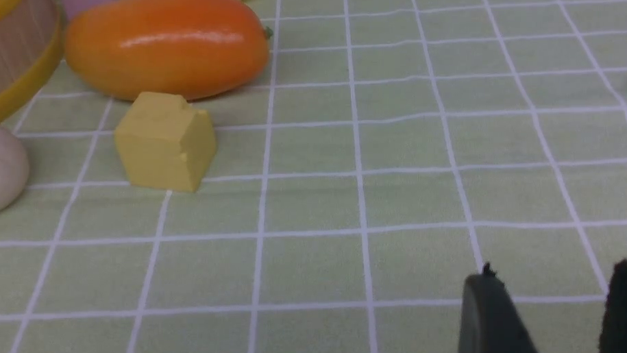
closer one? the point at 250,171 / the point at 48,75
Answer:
The point at 250,171.
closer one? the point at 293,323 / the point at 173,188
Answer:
The point at 293,323.
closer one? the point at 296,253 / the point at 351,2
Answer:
The point at 296,253.
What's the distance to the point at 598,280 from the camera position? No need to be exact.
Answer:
27 centimeters.
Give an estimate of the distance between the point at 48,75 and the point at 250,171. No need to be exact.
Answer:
16 centimeters.
